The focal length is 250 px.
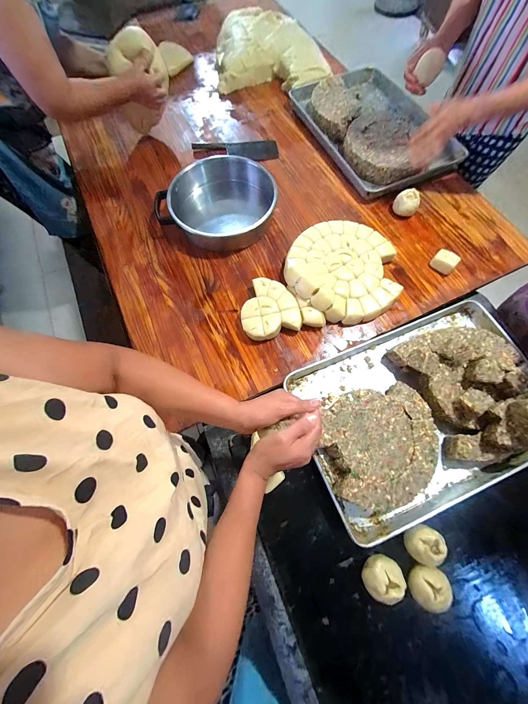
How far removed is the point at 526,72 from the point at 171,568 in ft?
4.307

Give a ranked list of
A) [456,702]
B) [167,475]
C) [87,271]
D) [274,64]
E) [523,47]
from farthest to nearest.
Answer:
[87,271], [274,64], [523,47], [456,702], [167,475]

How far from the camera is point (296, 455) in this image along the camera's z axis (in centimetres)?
35.5

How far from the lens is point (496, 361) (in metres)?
0.587

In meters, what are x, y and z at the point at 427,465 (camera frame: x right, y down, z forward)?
(0.364, 0.253, 0.564)

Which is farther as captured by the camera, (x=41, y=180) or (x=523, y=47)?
(x=41, y=180)

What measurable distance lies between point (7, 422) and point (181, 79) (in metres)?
1.529

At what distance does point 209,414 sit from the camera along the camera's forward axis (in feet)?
1.241

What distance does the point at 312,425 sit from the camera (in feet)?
1.232

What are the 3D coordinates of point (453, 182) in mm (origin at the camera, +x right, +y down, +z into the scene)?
(755, -675, 1012)

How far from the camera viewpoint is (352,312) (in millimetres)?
672

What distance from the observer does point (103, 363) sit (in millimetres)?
336

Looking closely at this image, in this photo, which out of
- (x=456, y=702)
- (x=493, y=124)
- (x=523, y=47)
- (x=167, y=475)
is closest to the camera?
(x=167, y=475)

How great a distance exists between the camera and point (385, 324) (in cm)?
70.2

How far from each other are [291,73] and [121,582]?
1.571m

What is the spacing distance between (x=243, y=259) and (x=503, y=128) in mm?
964

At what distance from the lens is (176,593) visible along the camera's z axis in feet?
0.771

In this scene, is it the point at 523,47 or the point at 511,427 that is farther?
the point at 523,47

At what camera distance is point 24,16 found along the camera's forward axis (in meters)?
0.551

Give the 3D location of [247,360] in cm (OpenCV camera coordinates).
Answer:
(-4.4, 2.2, 67.2)

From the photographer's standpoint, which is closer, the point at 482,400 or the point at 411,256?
the point at 482,400

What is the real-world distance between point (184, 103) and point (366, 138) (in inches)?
29.24

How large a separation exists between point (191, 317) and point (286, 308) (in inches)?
10.35
